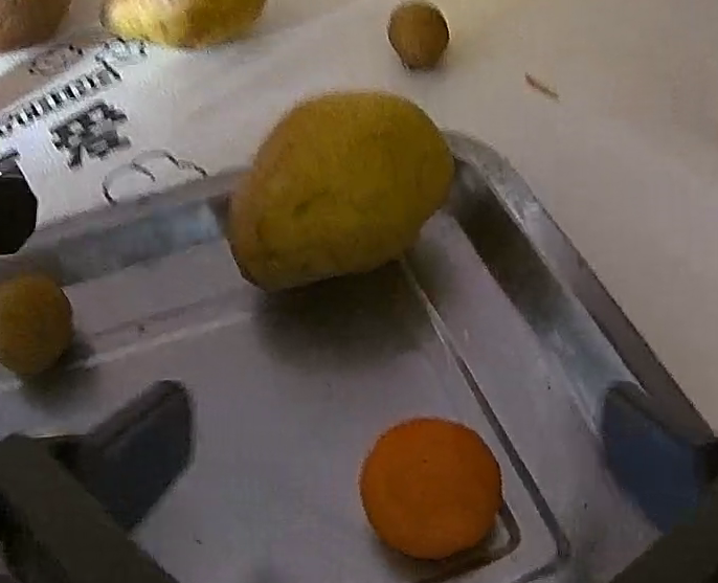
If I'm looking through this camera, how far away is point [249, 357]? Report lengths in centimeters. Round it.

The camera is 23 cm from point [249, 357].

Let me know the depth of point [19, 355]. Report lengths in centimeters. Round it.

That's 22 cm.

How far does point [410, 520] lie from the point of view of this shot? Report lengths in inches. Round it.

Point [410, 520] sits about 7 in away.

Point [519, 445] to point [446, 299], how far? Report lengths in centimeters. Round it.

Looks like 6 cm.

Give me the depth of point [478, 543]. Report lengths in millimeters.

The camera is 189 mm from point [478, 543].

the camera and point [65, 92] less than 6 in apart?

no

